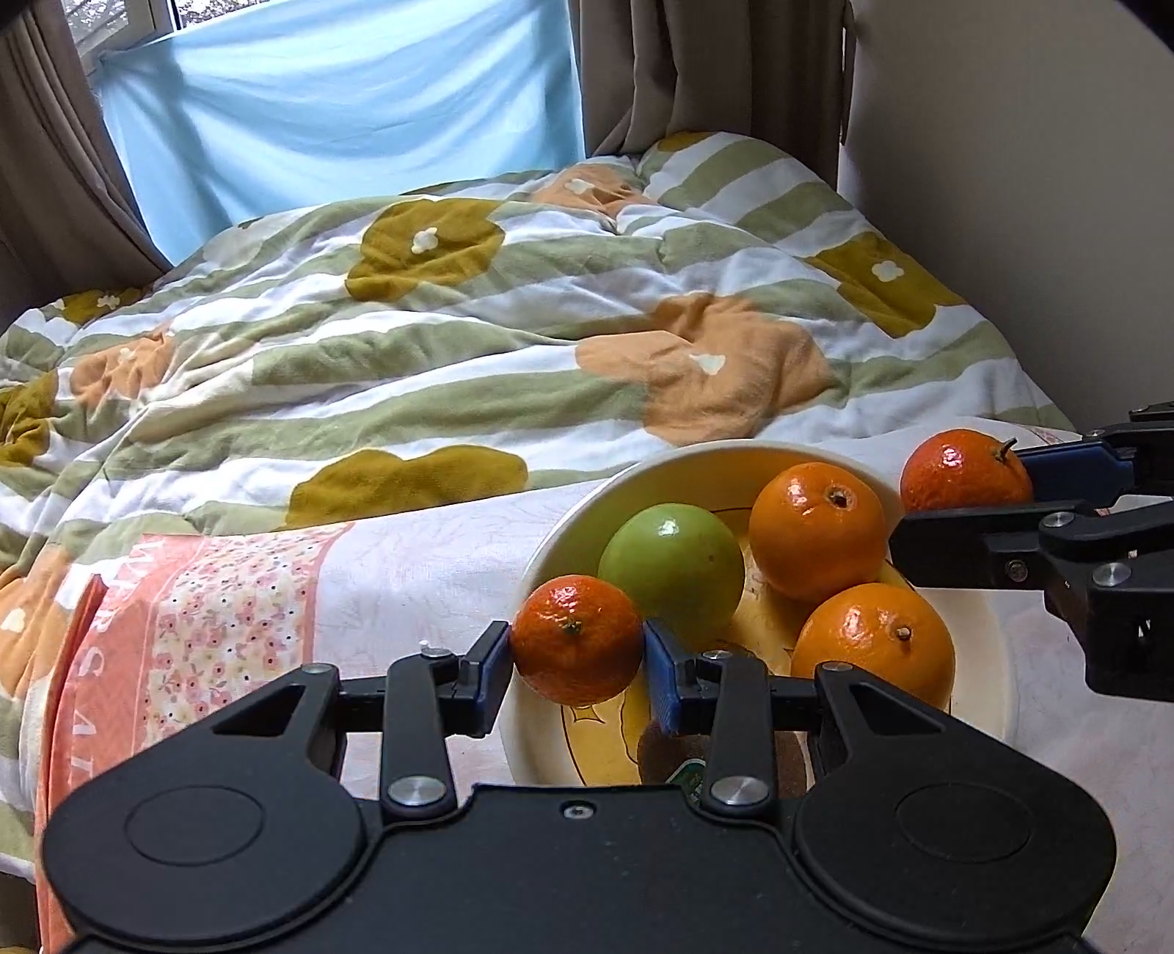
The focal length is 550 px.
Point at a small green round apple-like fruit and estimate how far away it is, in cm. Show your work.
Position in the image: (674, 558)
Edge pixels: (620, 527), (737, 605)
Size in the image = √((737 − 620)² + (605 − 527)²) = 141 px
Real size ≈ 5.1 cm
Depth = focal length × real size / size in the image = 550 × 5.1 / 141 = 19.9 cm
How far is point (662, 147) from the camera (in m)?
0.92
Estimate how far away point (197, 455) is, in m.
0.59
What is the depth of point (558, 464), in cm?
50.7
